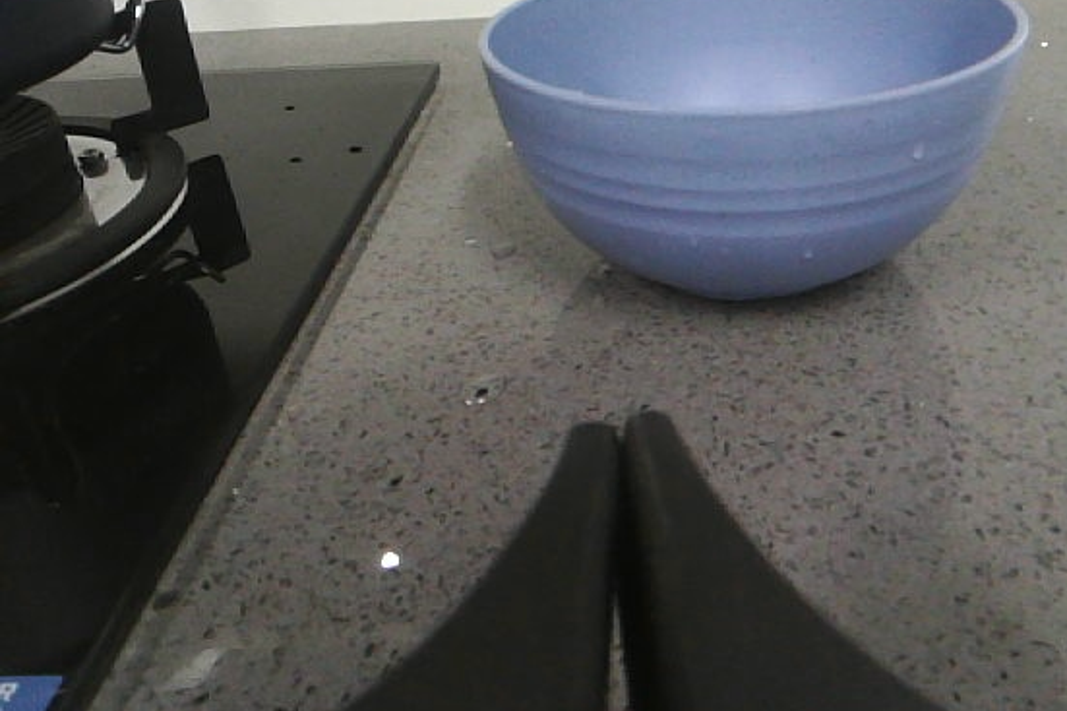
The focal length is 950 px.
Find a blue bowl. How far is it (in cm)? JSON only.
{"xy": [756, 124], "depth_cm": 20.2}
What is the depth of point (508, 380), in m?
0.245
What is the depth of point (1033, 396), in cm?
22.9
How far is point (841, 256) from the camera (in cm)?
23.4
